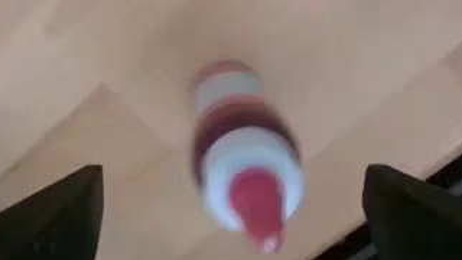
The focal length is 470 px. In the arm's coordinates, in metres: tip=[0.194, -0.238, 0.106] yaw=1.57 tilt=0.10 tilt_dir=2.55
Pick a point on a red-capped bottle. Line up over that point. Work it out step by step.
Red-capped bottle: at (243, 156)
Going straight down, the gripper lands at: (184, 74)
Error right in the picture: about 0.014 m
Error up in the picture: about -0.011 m
Picture right, in the arm's axes = (cos(yaw), sin(yaw)) = (cos(1.57), sin(1.57)) = (0.001, 1.000)
Picture up, in the arm's axes = (-sin(yaw), cos(yaw)) = (-1.000, 0.001)
Move = error right * picture right + error up * picture up = 0.014 * (0.001, 1.000) + (-0.011) * (-1.000, 0.001) = (0.011, 0.014) m
New position = tip + move = (0.194, -0.238) + (0.011, 0.014) = (0.205, -0.224) m
Length of the move = sqrt(0.011^2 + 0.014^2) = 0.018 m
Lined up to begin with (within 0.02 m)? 0.018 < 0.02, so yes
